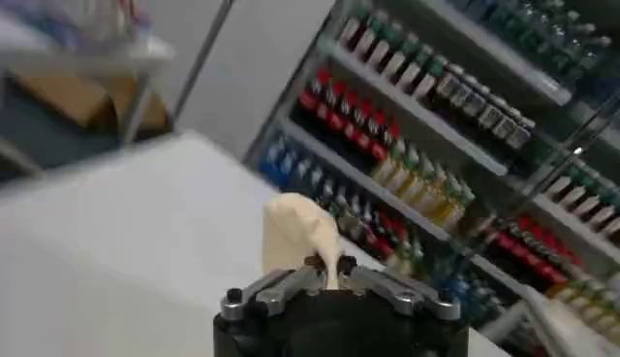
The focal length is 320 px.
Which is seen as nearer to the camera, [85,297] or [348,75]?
[85,297]

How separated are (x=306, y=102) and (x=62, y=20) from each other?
841 mm

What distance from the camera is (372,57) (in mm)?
1263

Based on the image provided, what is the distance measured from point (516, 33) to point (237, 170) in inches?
48.31

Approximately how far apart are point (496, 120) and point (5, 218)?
4.755ft

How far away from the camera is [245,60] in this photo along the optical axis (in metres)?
1.92

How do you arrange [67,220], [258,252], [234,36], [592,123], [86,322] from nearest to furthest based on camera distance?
[86,322] → [67,220] → [258,252] → [592,123] → [234,36]

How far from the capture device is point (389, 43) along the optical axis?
4.101ft

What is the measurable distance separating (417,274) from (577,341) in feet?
1.92

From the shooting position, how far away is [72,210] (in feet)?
1.11

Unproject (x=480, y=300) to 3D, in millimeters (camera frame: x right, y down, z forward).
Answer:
(773, 534, 1445)

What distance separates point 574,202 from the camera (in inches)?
52.27

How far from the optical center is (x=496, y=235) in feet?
4.14

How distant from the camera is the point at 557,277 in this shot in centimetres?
138.9

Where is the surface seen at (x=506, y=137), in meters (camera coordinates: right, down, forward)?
(0.794, -0.185, 1.292)

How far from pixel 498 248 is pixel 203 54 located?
1894mm

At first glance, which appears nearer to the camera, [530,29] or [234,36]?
[530,29]

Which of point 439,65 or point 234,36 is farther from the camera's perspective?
point 234,36

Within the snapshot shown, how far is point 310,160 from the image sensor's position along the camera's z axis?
1.52 metres

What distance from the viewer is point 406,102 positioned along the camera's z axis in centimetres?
126.0

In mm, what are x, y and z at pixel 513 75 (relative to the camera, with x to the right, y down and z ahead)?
(817, -433, 1277)

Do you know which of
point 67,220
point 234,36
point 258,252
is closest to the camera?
point 67,220

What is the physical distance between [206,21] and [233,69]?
30.3cm
